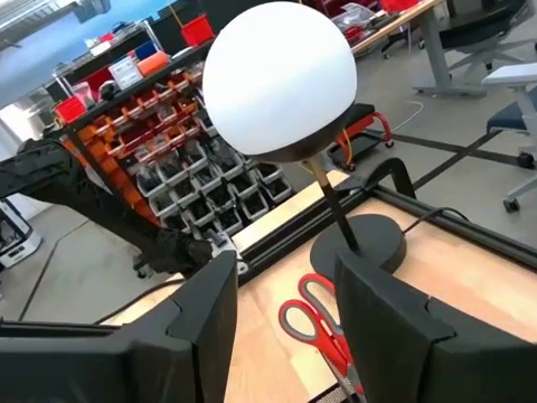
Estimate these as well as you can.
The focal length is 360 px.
How far ahead of the fingertips is the white globe, measured along the gripper's pointing direction in millimeters? Format: JSON
Answer: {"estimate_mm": 333}
